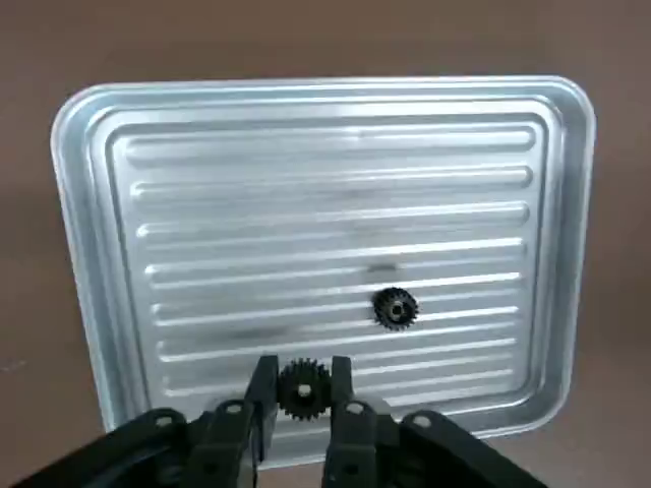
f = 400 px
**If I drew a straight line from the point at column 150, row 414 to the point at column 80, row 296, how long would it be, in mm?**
105 mm

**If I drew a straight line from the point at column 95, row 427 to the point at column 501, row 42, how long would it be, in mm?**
291 mm

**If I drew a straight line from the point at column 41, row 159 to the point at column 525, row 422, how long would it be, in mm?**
294 mm

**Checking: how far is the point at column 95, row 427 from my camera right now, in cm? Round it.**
21 cm

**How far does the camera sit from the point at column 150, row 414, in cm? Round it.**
10 cm

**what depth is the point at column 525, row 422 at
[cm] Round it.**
23 cm

